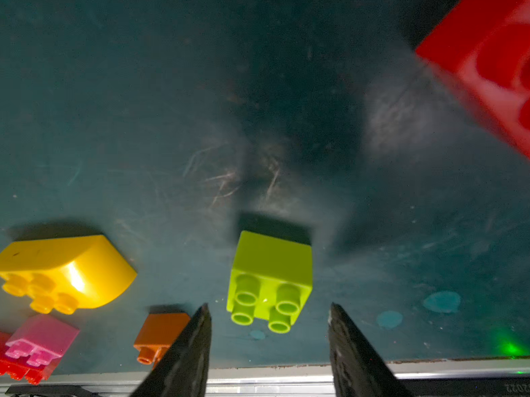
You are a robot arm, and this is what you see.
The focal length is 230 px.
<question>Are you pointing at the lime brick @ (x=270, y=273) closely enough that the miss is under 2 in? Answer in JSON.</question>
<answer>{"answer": true}</answer>
